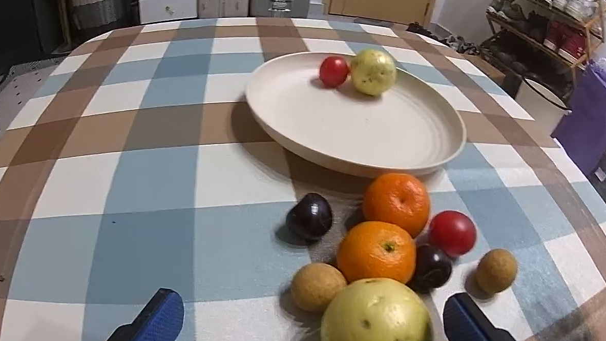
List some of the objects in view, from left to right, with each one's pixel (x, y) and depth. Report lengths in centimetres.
dark purple round fruit: [311, 217]; 17.2 cm
red cherry tomato: [334, 71]; 29.6 cm
green round fruit: [373, 72]; 27.8 cm
beige plate: [411, 128]; 28.1 cm
dark purple round fruit: [434, 267]; 15.9 cm
red cherry tomato: [453, 232]; 17.4 cm

